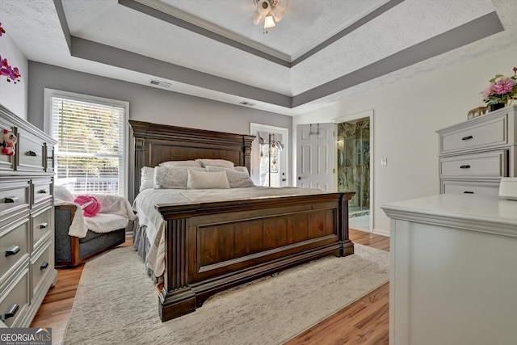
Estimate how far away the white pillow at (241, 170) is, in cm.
413.7
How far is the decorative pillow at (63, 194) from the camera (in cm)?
257.8
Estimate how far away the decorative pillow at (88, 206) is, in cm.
283.4
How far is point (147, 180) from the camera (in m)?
3.24
